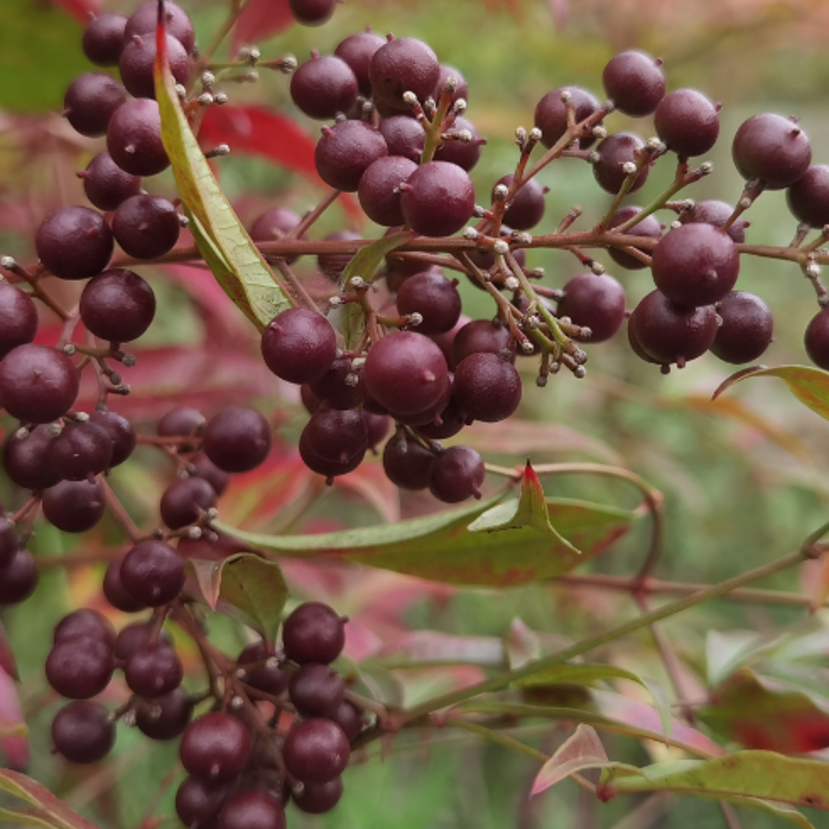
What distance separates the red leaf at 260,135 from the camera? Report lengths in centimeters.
21 cm or so.
